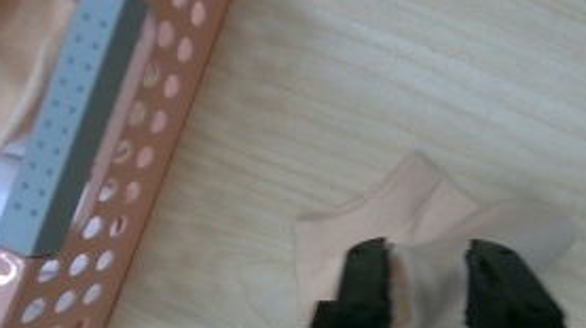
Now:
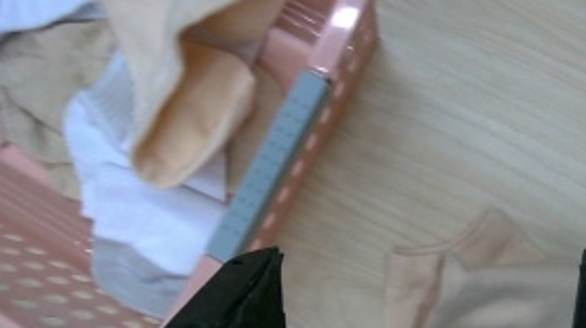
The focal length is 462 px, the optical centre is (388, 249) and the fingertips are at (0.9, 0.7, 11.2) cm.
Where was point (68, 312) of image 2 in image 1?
out of view
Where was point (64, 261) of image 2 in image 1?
out of view
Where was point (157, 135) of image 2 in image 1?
out of view
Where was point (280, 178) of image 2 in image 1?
[107, 133]
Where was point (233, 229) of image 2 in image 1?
[28, 208]
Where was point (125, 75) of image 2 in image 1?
out of view
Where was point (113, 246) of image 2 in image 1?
out of view
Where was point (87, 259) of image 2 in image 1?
out of view
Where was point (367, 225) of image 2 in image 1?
[263, 186]
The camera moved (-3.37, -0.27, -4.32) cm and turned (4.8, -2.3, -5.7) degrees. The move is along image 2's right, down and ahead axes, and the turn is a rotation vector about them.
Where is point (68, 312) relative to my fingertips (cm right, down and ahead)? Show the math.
Match in image 1: out of view, so can't triangulate
Depth ~ 20.3 cm
Right of the camera = (x - centre x) * depth / focal length = (68 - 388) * 20.3 / 462 = -14.1 cm
Down from the camera = (y - centre y) * depth / focal length = (312 - 249) * 20.3 / 462 = 2.8 cm
From the fingertips = (right, down, depth) - fingertips = (-14.1, 2.8, 20.3) - (0.9, 0.7, 11.2) = (-15.0, 2.1, 9.1) cm
Between the fingers? no
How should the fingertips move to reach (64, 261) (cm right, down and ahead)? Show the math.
Match in image 1: out of view, so can't triangulate
Depth ~ 24.9 cm
Right of the camera ~ -17.7 cm
Down from the camera ~ 0.7 cm
From the fingertips = (right, down, depth) - fingertips = (-17.7, 0.7, 24.9) - (0.9, 0.7, 11.2) = (-18.6, 0.0, 13.7) cm
Between the fingers? no
